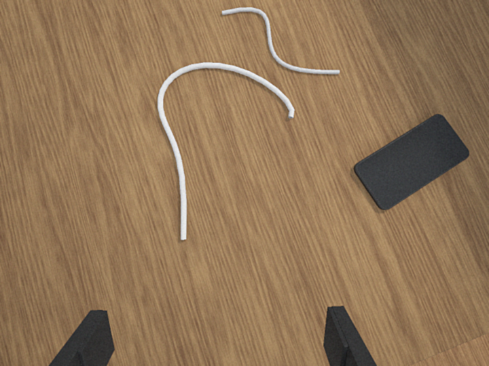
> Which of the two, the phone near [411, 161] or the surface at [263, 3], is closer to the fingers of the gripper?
The phone near [411, 161] is the closer one.
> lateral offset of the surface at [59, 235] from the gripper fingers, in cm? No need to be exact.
For the surface at [59, 235]: 21 cm to the left.
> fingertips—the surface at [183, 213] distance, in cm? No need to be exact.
Estimated at 23 cm.
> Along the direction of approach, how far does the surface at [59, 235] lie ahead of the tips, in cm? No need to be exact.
About 21 cm.
